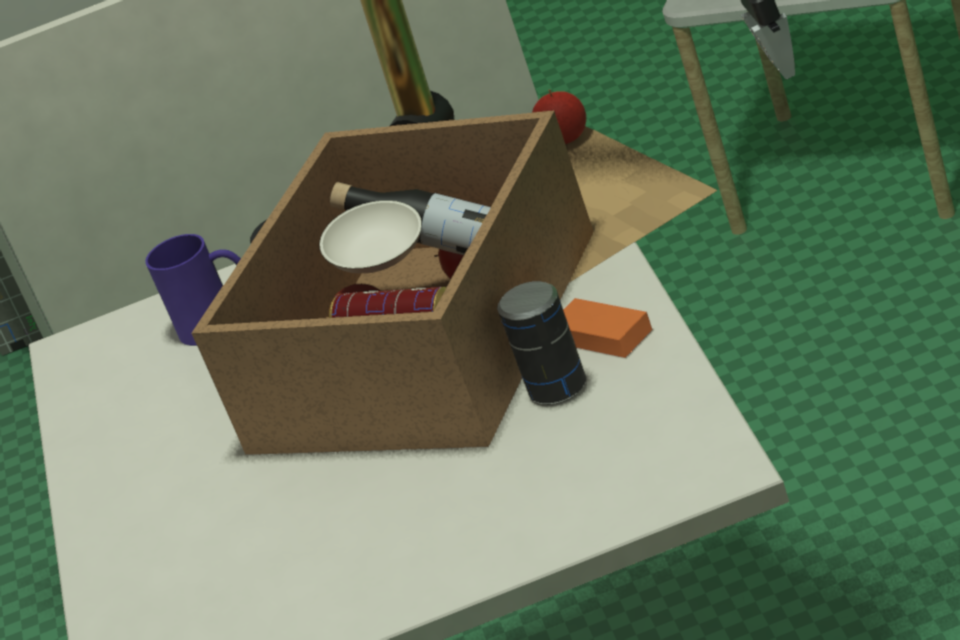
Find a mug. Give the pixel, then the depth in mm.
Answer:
(186, 280), 2886 mm

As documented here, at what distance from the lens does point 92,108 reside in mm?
3274

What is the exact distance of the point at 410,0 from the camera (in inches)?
130.02

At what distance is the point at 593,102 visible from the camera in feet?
16.240

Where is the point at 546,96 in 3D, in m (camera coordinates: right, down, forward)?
(0.084, -0.281, 3.054)

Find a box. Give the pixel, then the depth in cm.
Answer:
[606, 327], 265.5 cm

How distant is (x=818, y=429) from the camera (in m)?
3.840

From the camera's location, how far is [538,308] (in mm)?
2546

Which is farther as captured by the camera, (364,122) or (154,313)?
(364,122)

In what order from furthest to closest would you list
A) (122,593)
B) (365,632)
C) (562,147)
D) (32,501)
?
1. (32,501)
2. (562,147)
3. (122,593)
4. (365,632)

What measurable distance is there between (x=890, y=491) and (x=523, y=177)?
1194 millimetres

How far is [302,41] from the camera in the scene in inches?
129.76

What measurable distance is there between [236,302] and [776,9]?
2.207ft

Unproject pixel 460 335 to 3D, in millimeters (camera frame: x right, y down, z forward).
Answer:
(-20, 16, 2534)

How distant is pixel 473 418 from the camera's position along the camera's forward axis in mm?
2564

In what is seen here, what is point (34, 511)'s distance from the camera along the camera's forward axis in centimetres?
432.6

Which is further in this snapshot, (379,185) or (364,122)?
(364,122)

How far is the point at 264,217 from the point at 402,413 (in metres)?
0.881

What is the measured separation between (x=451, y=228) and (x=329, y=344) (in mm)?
257
